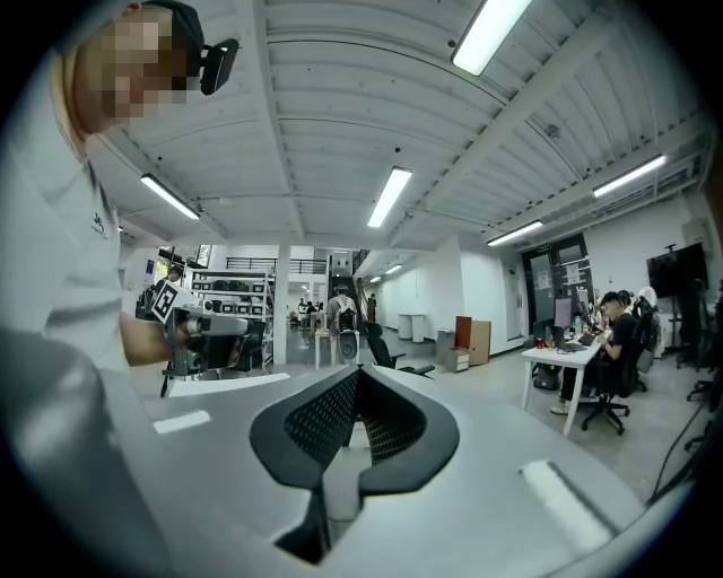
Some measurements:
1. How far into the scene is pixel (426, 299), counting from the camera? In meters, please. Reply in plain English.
Relative to the camera, pixel (426, 299) sits at a depth of 4.47 meters.
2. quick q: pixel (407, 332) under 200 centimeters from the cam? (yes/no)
no
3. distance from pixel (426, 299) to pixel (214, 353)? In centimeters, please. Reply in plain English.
The real-world distance between pixel (426, 299) and pixel (214, 353) is approximately 474 centimeters.
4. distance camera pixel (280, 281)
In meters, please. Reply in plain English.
The estimated depth of pixel (280, 281) from the camera is 3.58 meters.
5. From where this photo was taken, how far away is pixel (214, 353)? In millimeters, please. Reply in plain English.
The range from the camera to pixel (214, 353) is 220 millimeters.
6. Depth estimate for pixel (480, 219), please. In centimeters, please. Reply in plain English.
The distance from the camera to pixel (480, 219) is 295 centimeters.
